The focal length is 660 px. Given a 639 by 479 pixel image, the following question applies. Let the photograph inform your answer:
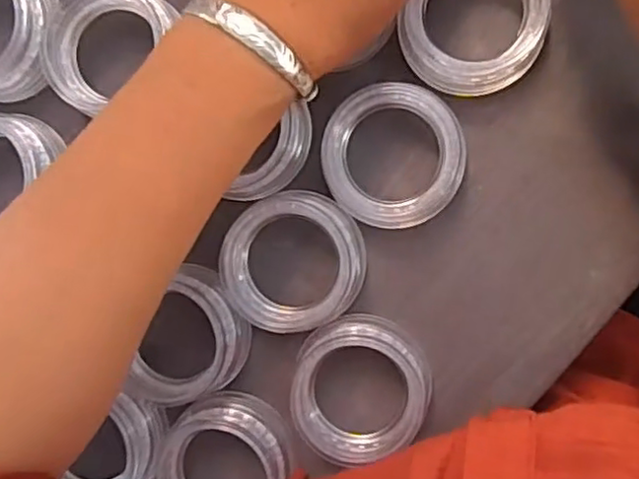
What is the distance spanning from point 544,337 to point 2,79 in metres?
0.290

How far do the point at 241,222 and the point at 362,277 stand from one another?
0.066 metres

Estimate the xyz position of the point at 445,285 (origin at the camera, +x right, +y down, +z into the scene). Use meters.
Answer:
(0.062, 0.023, 0.324)

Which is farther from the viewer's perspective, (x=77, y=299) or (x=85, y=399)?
(x=85, y=399)

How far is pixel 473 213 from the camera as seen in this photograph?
1.046 ft

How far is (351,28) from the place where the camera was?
25.0 centimetres

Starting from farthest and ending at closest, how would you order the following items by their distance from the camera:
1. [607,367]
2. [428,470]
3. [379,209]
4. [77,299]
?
[607,367] → [379,209] → [428,470] → [77,299]

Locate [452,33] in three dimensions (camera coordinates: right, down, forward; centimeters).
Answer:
(6.3, -9.8, 31.1)

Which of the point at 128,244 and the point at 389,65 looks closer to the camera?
the point at 128,244

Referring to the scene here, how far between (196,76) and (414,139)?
0.120m

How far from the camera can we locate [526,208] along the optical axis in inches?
12.33

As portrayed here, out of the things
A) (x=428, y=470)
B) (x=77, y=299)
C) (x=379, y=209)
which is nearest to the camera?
(x=77, y=299)

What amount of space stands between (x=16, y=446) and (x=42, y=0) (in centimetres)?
21.1

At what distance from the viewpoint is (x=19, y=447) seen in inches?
9.34

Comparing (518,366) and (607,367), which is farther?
(607,367)

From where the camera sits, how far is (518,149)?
0.312m

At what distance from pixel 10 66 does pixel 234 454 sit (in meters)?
0.224

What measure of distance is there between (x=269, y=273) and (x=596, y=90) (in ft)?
0.582

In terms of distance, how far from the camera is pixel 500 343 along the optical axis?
1.053 feet

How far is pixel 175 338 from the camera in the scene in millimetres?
344

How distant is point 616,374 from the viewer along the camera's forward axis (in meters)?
0.477

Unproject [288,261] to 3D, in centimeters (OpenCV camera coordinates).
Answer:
(-1.6, 1.1, 33.1)

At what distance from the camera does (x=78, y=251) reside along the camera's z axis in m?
0.229
